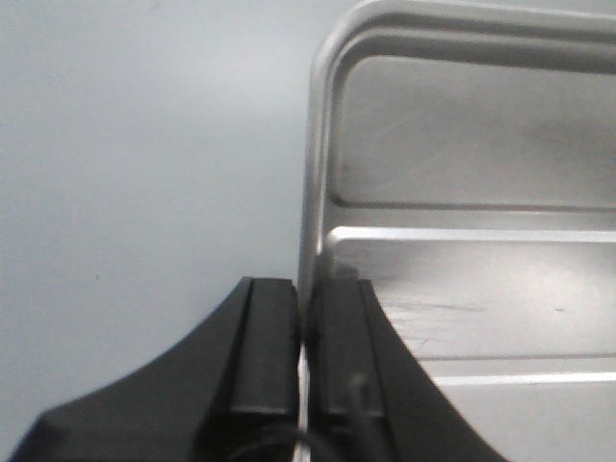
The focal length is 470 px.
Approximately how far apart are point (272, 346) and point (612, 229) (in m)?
0.11

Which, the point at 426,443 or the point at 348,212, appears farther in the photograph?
the point at 348,212

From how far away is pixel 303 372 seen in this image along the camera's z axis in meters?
0.11

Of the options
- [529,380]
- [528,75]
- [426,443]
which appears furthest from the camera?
[529,380]

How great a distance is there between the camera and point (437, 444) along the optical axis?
63 millimetres

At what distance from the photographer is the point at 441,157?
12.7 centimetres

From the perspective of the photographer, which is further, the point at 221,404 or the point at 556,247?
the point at 556,247

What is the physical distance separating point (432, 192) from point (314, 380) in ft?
0.21

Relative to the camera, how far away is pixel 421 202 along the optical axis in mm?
130

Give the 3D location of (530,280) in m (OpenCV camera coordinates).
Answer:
(0.068, 0.021, 0.140)

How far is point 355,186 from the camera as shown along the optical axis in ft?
0.42

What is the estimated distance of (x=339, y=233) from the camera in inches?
5.08

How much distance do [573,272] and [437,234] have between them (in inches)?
1.68

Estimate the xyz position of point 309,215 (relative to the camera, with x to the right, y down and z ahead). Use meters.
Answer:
(0.003, 0.001, 0.128)

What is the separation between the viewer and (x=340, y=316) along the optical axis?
0.10m

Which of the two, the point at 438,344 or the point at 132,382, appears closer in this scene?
the point at 132,382

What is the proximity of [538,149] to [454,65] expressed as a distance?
0.107ft

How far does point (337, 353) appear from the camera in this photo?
0.09 metres

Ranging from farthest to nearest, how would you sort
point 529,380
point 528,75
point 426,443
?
point 529,380, point 528,75, point 426,443

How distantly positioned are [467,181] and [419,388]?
0.230 ft

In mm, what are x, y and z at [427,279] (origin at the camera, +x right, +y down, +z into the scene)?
(37, 20, 136)

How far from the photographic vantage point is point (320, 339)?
0.09 metres
